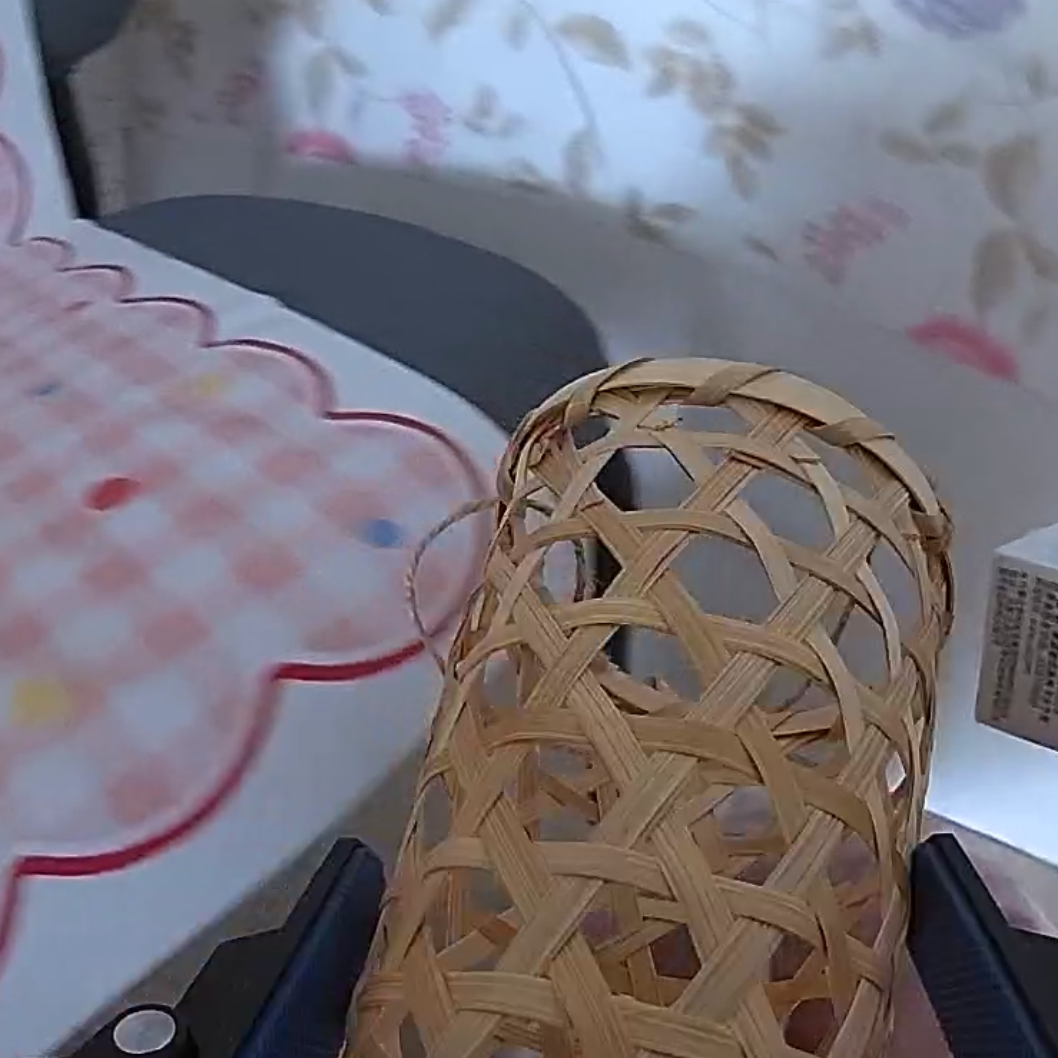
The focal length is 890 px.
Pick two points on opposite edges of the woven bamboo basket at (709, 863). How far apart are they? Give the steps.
Real span ≈ 6.0 cm
Opposite edges: (420, 781), (905, 919)
Span in pixels = √((905 - 420)² + (919 - 781)²) = 504 px
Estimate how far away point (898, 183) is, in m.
0.460
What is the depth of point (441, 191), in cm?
57.7
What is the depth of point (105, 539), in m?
0.204
